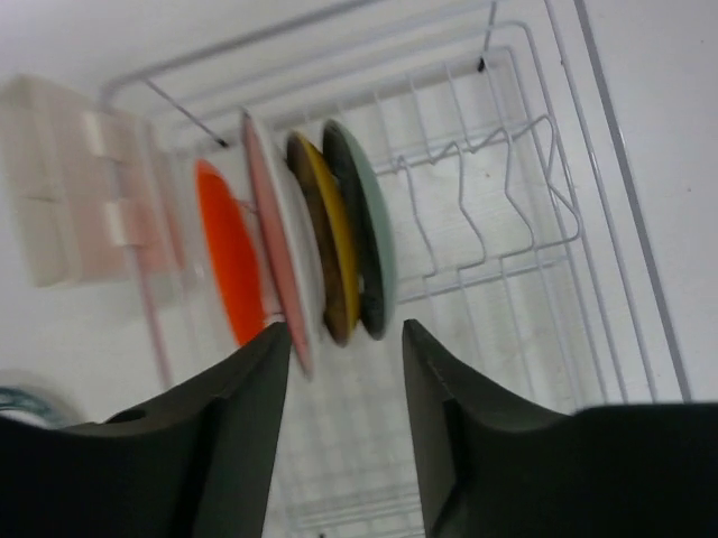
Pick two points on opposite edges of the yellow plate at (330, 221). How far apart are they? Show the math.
Physical size ~ 11.5 cm
Opposite edges: (305, 138), (351, 331)
Size in the image = sqrt((351 - 305)**2 + (331 - 138)**2) = 198 px
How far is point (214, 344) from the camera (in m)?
0.395
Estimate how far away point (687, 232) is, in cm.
34.0
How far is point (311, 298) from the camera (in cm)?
21.9
